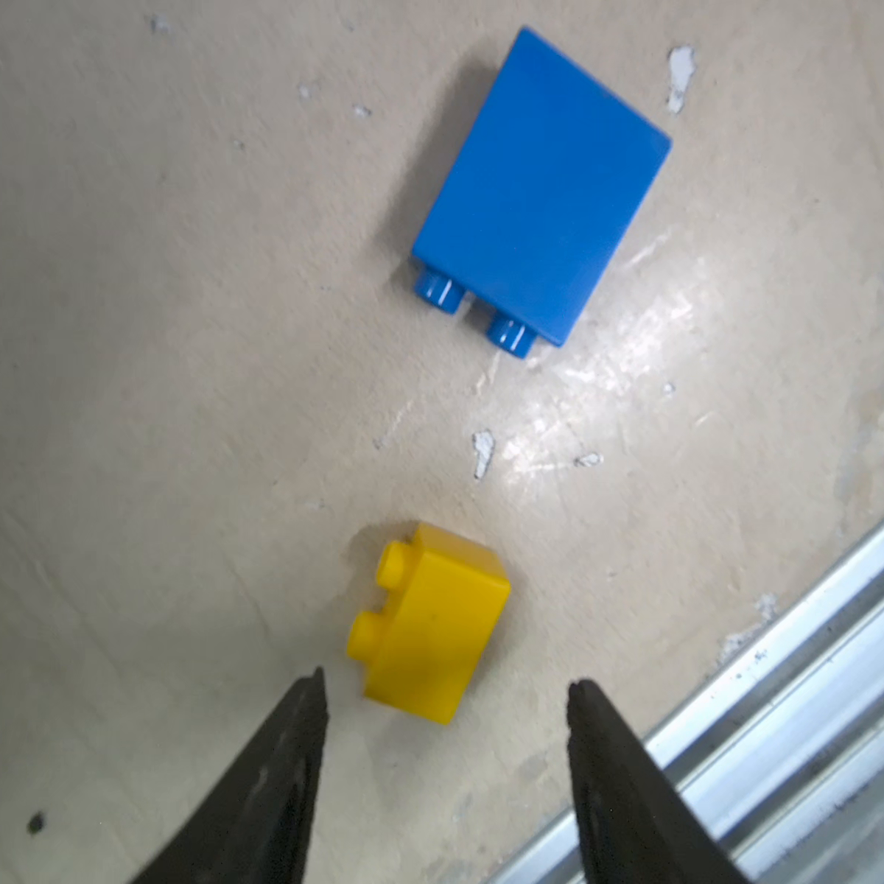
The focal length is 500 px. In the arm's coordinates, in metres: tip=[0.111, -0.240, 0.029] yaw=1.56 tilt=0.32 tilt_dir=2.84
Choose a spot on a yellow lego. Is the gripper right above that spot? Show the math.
Yellow lego: pixel (417, 646)
Spot straight below the gripper: (442, 693)
Offset right in the image ≈ -0.005 m
Offset up in the image ≈ 0.011 m
Image right, in the arm's axes = (cos(yaw), sin(yaw)) = (cos(1.56), sin(1.56)) = (0.011, 1.000)
Image up, in the arm's axes = (-sin(yaw), cos(yaw)) = (-1.000, 0.011)
Move = offset right * image right + offset up * image up = -0.005 * (0.011, 1.000) + 0.011 * (-1.000, 0.011) = (-0.011, -0.005) m
Goal = tip + move = (0.111, -0.240) + (-0.011, -0.005) = (0.100, -0.245) m
Distance to move = sqrt((-0.011)^2 + (-0.005)^2) = 0.012 m
Lined up (within 0.02 m)? 0.012 < 0.02, so yes
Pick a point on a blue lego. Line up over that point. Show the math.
Blue lego: pixel (559, 160)
Spot straight below the gripper: (442, 693)
Offset right in the image ≈ 0.019 m
Offset up in the image ≈ 0.094 m
Image right, in the arm's axes = (cos(yaw), sin(yaw)) = (cos(1.56), sin(1.56)) = (0.011, 1.000)
Image up, in the arm's axes = (-sin(yaw), cos(yaw)) = (-1.000, 0.011)
Move = offset right * image right + offset up * image up = 0.019 * (0.011, 1.000) + 0.094 * (-1.000, 0.011) = (-0.094, 0.020) m
Goal = tip + move = (0.111, -0.240) + (-0.094, 0.020) = (0.017, -0.220) m
Distance to move = sqrt((-0.094)^2 + 0.020^2) = 0.096 m
Lined up to begin with (within 0.02 m)? 0.096 >= 0.02, so no
